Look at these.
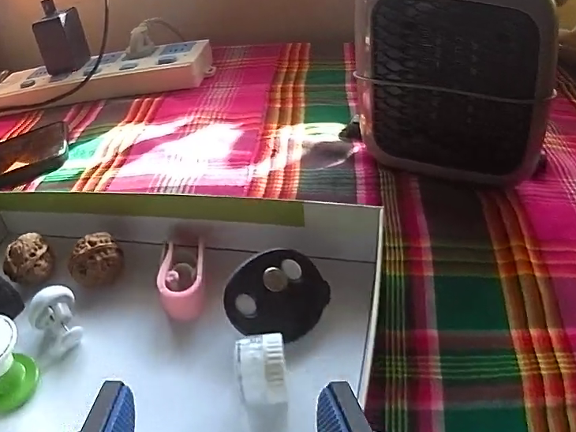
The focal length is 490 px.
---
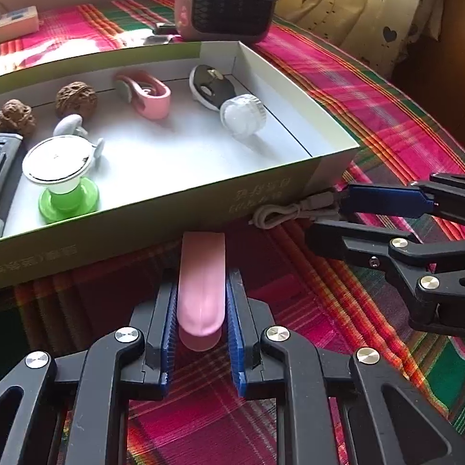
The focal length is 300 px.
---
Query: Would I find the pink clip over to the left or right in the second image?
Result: left
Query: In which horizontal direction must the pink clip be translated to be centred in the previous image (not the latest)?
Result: right
